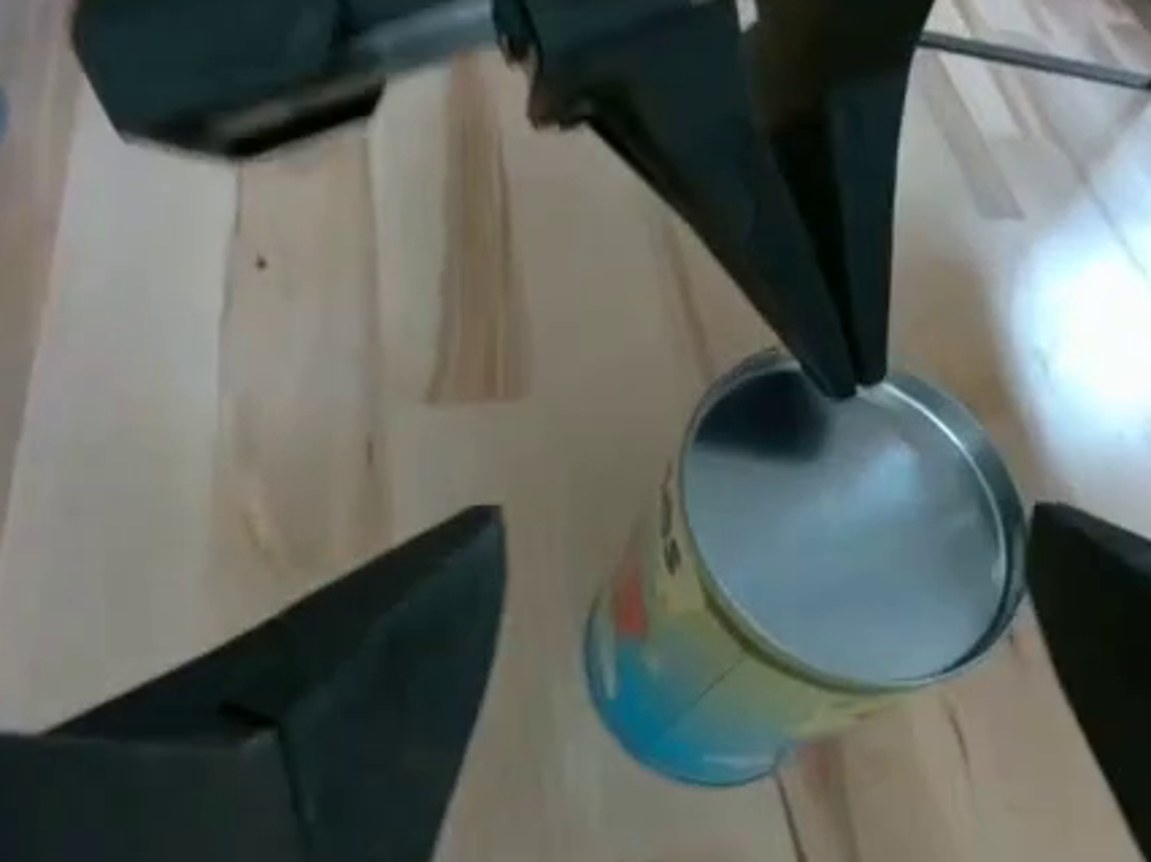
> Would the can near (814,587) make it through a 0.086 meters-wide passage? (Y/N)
Y.
